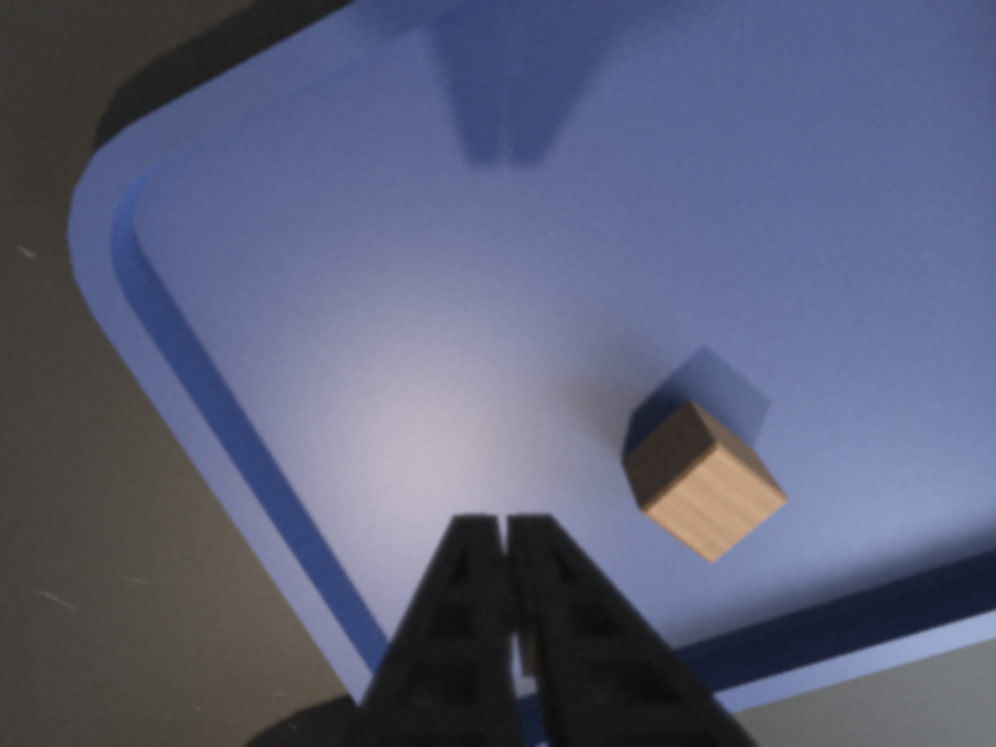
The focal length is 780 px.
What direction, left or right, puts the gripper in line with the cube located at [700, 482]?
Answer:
right
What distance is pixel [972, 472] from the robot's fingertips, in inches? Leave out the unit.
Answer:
4.9
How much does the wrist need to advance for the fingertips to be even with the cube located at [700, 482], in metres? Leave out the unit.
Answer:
0.043
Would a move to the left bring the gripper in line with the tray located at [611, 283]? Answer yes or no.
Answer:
no
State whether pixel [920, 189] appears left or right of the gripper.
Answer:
right
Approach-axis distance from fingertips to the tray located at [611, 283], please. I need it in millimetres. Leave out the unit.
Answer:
62
